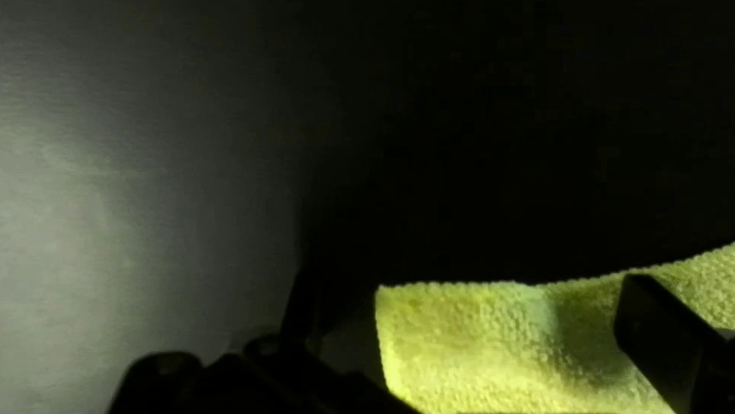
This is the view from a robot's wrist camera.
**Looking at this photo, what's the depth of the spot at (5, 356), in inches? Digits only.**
6.3

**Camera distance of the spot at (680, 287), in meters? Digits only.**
0.158

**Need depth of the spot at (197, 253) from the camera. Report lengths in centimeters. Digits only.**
15.4

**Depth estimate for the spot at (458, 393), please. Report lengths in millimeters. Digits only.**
161

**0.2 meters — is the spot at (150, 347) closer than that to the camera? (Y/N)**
Y

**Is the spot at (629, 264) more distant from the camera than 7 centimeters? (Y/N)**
Y

